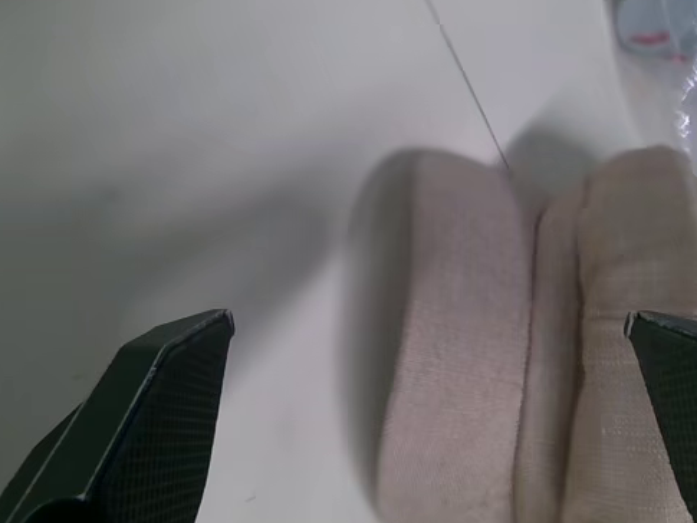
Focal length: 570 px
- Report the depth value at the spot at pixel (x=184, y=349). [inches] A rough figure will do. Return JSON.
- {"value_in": 3}
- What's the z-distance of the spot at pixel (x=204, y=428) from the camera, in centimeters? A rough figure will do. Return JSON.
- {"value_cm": 9}
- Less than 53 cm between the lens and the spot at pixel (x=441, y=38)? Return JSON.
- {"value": true}
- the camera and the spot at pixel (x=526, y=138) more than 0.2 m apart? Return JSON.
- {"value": true}
